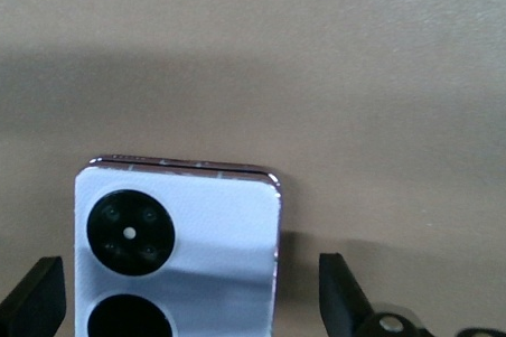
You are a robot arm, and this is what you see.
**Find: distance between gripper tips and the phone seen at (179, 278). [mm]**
17

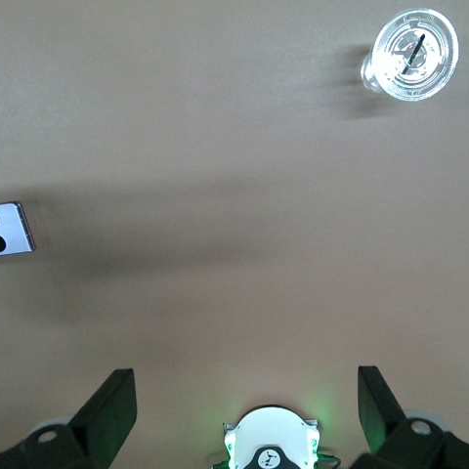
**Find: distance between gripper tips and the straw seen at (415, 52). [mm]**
402

